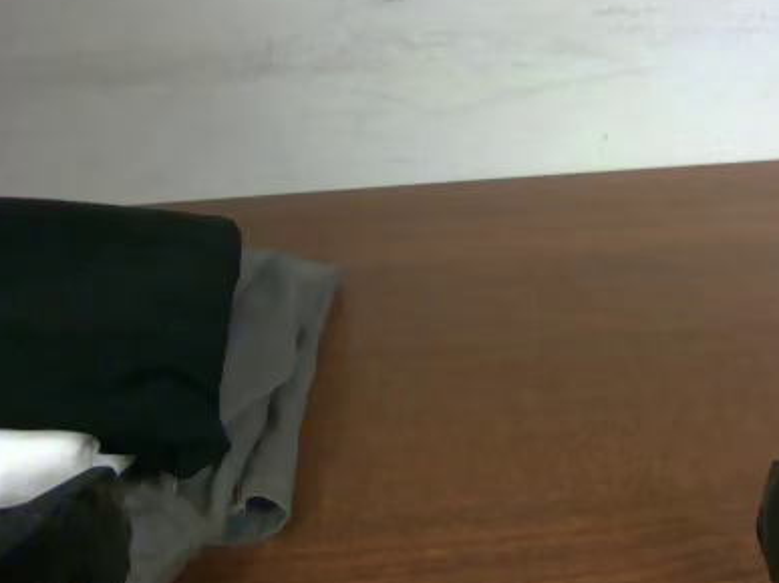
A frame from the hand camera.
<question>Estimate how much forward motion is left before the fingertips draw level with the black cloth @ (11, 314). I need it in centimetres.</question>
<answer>The black cloth @ (11, 314): 17.3 centimetres.</answer>
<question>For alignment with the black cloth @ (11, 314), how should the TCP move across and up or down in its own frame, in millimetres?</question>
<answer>Move 190 millimetres to the left and 69 millimetres down.</answer>
